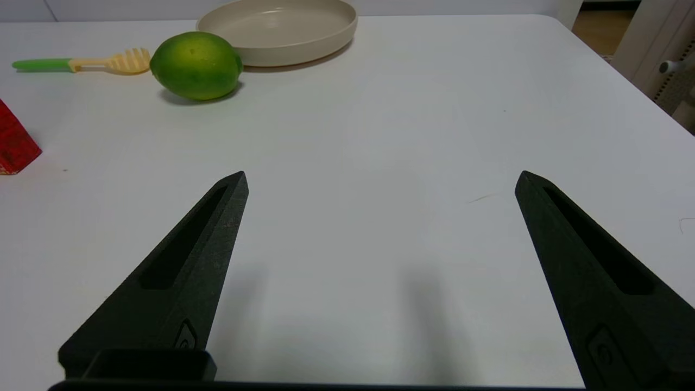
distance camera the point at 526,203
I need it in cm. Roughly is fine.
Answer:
roughly 12 centimeters
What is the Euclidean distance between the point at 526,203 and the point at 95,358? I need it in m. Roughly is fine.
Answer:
roughly 0.13 meters
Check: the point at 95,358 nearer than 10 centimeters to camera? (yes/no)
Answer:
yes
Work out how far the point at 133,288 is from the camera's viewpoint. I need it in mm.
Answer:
roughly 80 millimeters
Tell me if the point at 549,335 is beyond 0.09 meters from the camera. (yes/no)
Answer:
yes
